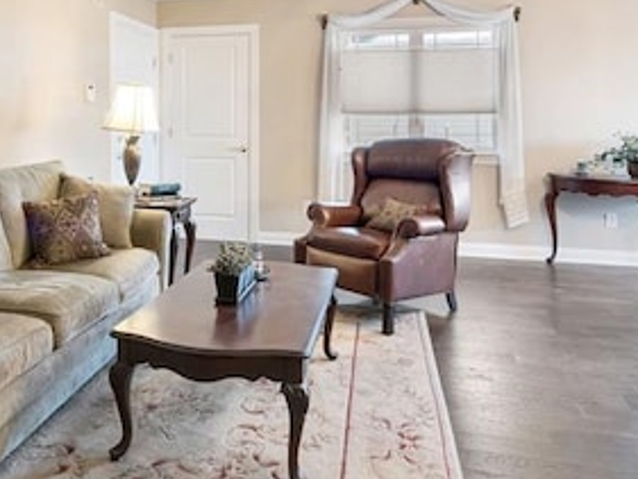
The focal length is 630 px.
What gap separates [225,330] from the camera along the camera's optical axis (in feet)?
7.13

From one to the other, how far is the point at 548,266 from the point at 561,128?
3.87 ft

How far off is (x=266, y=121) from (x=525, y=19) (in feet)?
7.86

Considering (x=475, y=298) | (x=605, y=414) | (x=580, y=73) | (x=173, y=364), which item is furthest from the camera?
(x=580, y=73)

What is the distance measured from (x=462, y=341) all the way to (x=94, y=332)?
1.96 metres

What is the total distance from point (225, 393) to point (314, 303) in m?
0.60

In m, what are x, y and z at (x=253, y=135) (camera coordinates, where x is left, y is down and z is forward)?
(0.65, -1.01, 5.92)

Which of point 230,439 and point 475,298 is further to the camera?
point 475,298

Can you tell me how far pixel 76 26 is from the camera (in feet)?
14.0

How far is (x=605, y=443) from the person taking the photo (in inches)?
103

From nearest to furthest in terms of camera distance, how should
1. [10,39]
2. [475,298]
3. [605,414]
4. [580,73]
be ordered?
1. [605,414]
2. [10,39]
3. [475,298]
4. [580,73]

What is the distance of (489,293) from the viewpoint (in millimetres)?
4610

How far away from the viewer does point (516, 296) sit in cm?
459

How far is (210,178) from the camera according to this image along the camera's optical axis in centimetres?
604

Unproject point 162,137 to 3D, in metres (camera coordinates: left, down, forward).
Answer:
(1.56, -1.01, 5.98)

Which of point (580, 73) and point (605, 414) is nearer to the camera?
point (605, 414)

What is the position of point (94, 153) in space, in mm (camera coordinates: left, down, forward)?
(1775, -674, 4695)

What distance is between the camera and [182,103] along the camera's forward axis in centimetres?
592

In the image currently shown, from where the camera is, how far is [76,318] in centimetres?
237

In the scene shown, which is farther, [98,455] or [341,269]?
[341,269]

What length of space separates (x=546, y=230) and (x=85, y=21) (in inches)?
165

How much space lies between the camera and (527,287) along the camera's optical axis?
191 inches

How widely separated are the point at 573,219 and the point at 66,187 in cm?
420
